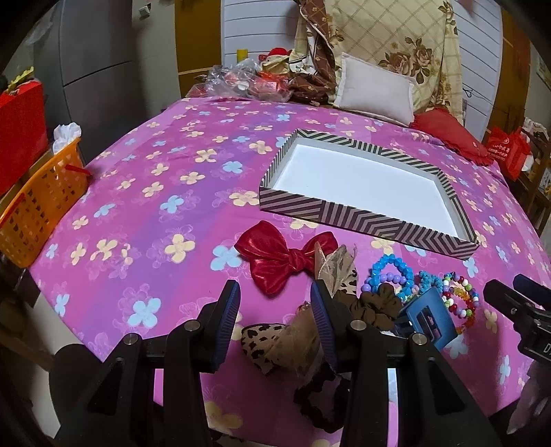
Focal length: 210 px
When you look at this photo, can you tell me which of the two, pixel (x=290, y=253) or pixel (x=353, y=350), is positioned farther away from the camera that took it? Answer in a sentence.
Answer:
Of pixel (x=290, y=253) and pixel (x=353, y=350), the one sitting further away is pixel (x=290, y=253).
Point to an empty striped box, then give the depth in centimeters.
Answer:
(x=358, y=220), 24.1 centimetres
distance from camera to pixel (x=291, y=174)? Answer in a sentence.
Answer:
Pixel (x=291, y=174) sits 33.9 centimetres from the camera.
